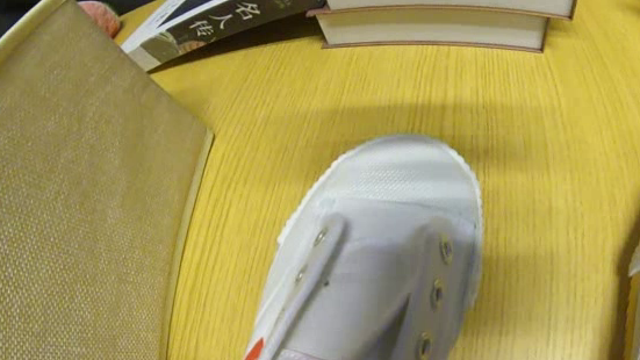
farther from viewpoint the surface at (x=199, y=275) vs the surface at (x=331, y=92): the surface at (x=331, y=92)
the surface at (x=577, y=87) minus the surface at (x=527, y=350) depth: 69 millimeters
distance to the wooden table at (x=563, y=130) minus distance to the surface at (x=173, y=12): -155 millimeters
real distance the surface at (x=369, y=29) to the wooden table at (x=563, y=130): 161 millimeters
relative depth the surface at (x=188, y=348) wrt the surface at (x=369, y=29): -65 millimeters
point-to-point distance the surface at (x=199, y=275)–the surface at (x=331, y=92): 167 millimeters
